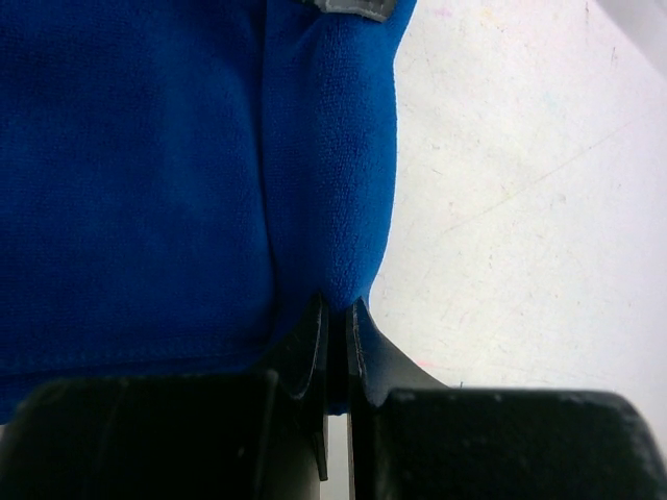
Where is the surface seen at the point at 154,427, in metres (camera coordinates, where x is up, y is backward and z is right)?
(-0.013, -0.032, -0.015)

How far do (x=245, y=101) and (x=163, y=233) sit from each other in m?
0.060

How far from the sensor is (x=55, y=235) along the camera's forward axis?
5.27 inches

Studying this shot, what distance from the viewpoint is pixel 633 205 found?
1.074 ft

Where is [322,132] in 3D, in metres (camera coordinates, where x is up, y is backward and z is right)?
(0.042, -0.139, -0.007)

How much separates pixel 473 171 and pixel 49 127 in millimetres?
199

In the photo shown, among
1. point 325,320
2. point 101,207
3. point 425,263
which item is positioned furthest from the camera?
point 425,263

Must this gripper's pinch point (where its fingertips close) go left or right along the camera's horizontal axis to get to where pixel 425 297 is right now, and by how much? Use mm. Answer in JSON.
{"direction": "right", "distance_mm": 46}

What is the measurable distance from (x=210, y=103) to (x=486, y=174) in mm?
160

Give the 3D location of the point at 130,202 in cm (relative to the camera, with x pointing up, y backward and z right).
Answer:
(1.9, -14.4, -7.5)

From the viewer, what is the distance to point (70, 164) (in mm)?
136

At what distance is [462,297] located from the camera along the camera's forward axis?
9.24 inches

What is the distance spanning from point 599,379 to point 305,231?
0.292 m

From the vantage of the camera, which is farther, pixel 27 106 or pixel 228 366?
pixel 228 366

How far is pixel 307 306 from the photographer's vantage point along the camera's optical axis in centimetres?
13.1

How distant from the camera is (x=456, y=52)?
8.81 inches

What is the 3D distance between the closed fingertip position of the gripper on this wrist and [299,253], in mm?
24

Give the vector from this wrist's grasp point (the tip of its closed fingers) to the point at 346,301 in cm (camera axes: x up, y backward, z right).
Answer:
(0.3, 1.4, 0.3)

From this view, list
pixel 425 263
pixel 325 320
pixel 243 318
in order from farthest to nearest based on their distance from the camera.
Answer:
pixel 425 263, pixel 243 318, pixel 325 320

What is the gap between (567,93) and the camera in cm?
27.6

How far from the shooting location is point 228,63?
0.157 metres

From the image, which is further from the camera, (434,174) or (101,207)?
(434,174)

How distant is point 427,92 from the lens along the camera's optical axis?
215mm

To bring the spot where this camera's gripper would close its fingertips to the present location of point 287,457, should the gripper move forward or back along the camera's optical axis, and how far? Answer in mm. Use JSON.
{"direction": "back", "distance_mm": 96}

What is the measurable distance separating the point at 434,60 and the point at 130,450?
230mm

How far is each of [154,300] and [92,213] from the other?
3.7 centimetres

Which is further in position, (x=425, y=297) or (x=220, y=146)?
(x=425, y=297)
